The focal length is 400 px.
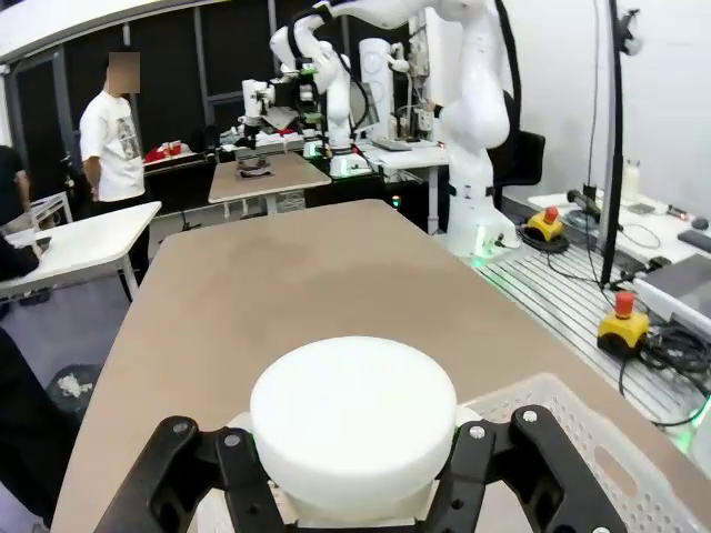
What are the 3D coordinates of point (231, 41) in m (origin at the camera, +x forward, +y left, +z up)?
(4.007, 1.427, 2.711)

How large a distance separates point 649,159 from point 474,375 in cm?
257.5

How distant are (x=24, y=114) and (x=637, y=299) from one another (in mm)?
5554

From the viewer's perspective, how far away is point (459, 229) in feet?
3.292

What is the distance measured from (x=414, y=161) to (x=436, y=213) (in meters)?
0.338

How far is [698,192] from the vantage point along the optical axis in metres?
1.732

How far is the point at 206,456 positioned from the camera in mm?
98

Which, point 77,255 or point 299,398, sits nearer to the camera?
point 299,398

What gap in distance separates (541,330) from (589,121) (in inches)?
109.53

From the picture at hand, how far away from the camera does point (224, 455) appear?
3.77 inches

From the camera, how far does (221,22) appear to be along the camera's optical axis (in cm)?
386.3

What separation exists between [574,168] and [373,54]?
7.321ft

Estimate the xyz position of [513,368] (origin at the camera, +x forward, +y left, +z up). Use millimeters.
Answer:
(420, -180, -106)

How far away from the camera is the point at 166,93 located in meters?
3.972

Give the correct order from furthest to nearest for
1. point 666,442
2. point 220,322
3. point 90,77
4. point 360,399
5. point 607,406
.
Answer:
point 90,77 > point 220,322 > point 607,406 > point 666,442 > point 360,399

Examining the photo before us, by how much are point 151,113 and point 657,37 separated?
15.934 feet

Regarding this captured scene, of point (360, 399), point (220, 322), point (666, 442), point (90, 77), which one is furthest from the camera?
point (90, 77)

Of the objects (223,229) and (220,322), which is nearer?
(220,322)

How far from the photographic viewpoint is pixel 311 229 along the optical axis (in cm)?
91.7

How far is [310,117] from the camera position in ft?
2.227

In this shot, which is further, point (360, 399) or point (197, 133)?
point (197, 133)

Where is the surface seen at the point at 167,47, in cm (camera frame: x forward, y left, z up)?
(375.4, 214.2, 260.1)

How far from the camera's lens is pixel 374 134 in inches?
116.72
